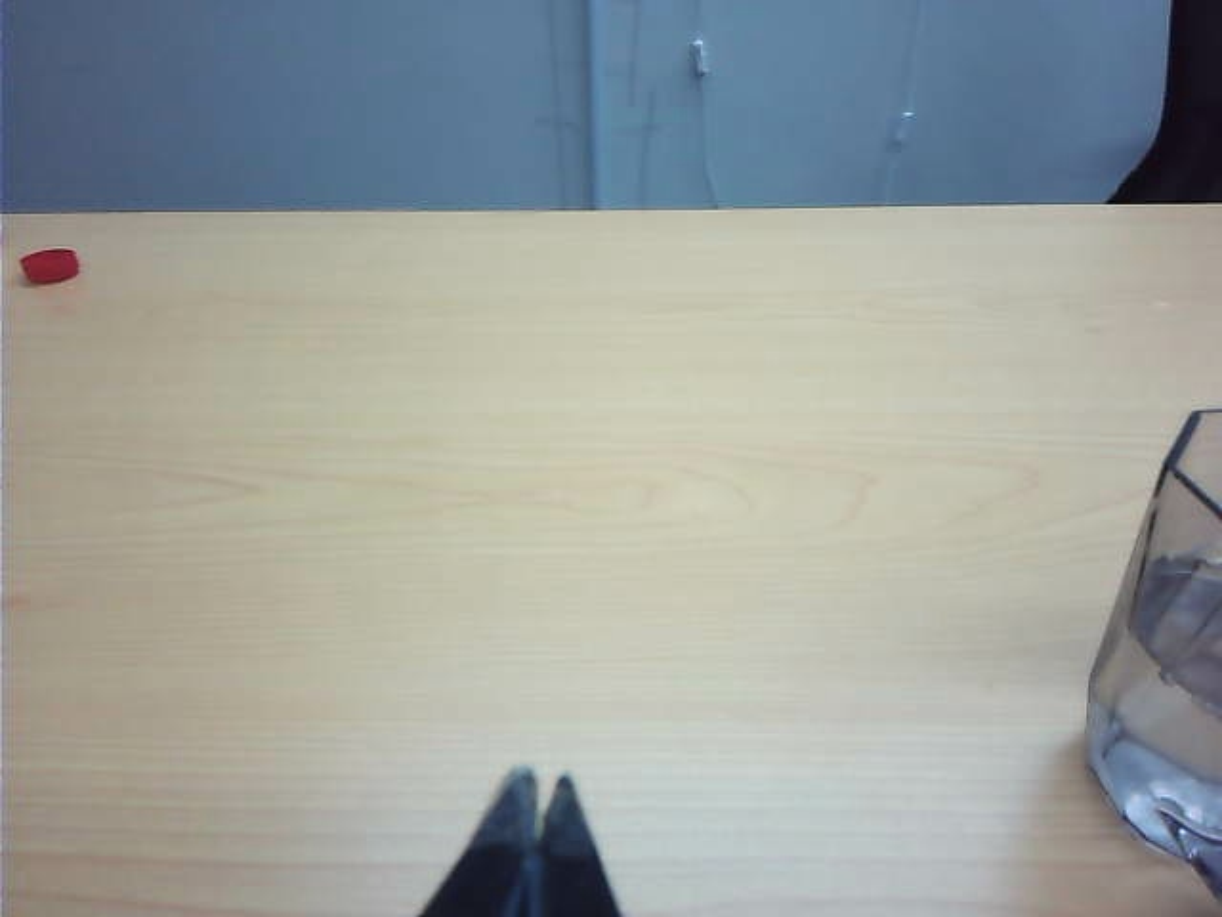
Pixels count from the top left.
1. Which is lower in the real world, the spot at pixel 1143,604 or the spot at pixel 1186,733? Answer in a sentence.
It's the spot at pixel 1186,733.
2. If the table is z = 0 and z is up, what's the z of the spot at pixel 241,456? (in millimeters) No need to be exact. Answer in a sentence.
It's 0 mm up.
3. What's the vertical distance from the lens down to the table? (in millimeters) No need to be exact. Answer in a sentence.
The camera is at 214 mm.
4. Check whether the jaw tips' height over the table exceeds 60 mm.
yes
